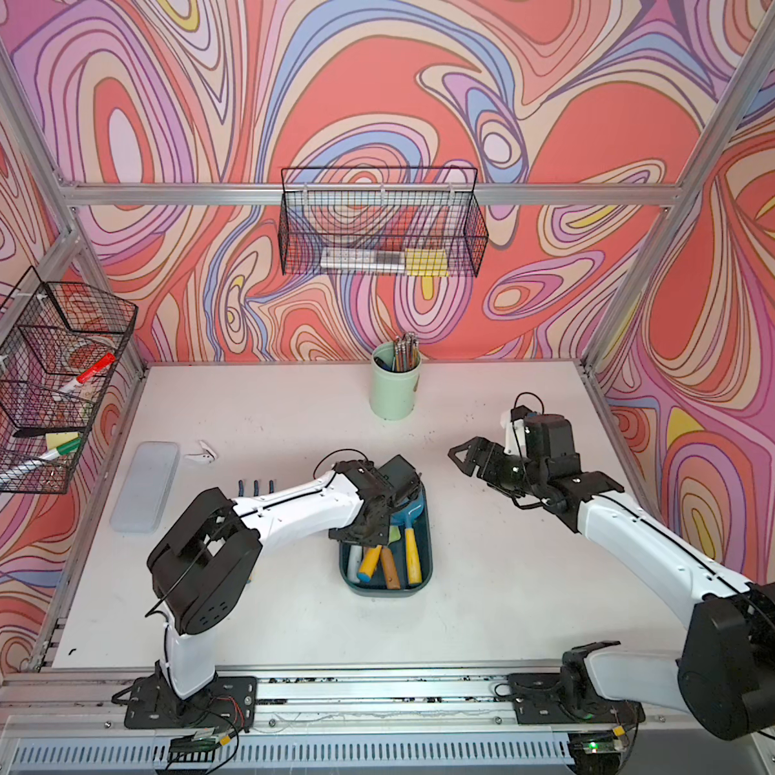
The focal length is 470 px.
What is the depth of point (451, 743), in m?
0.72
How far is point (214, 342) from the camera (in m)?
1.23
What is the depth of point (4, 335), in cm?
73.8
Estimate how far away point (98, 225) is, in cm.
97.7
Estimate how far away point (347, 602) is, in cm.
85.6
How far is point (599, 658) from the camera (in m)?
0.63
